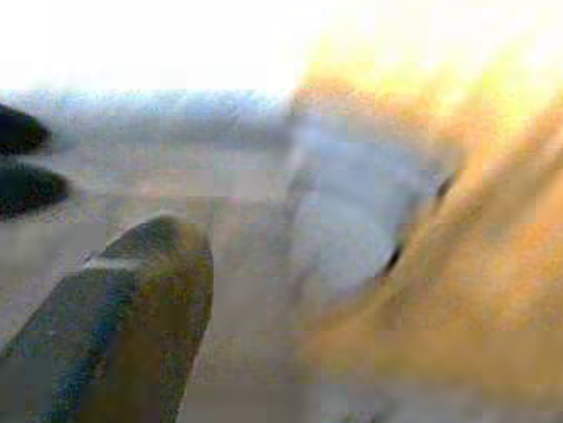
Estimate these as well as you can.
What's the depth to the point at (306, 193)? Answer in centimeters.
approx. 51.5 centimeters
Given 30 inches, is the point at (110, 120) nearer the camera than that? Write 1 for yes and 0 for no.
1
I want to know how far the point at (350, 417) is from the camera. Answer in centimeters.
approx. 65.6 centimeters
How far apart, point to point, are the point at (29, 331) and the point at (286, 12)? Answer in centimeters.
approx. 44.9 centimeters
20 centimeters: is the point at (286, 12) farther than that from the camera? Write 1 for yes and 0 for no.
1
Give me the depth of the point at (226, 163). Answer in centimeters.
approx. 51.3 centimeters
